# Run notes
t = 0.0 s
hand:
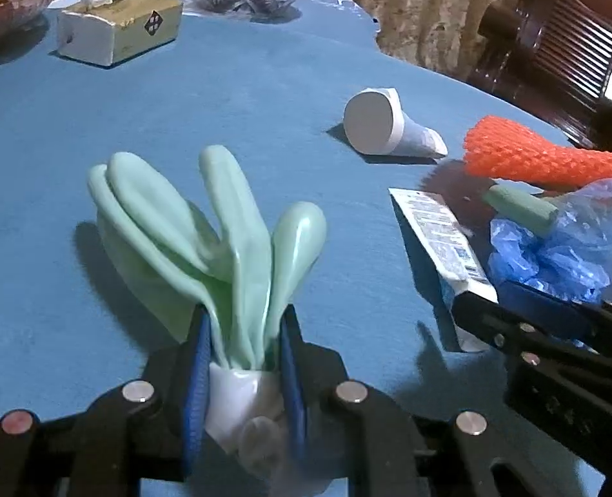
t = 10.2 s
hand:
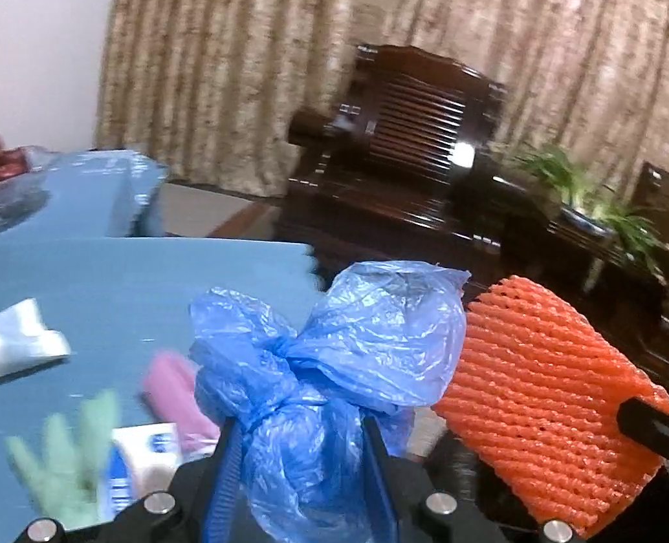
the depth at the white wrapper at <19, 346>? Approximately 0.256 metres.
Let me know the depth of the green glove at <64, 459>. 0.197 metres from the camera.
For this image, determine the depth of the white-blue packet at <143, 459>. Looks like 0.208 metres.
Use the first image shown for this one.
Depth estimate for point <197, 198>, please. Maybe 0.229 metres.
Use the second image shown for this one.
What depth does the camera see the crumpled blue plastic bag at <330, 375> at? The depth is 0.116 metres.
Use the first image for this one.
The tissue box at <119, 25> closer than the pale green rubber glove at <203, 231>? no
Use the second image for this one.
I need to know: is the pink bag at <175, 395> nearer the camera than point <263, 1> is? yes
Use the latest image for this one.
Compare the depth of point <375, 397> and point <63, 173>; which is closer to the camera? Point <375, 397> is closest.
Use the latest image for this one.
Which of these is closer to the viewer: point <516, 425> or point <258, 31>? Point <516, 425> sits closer.
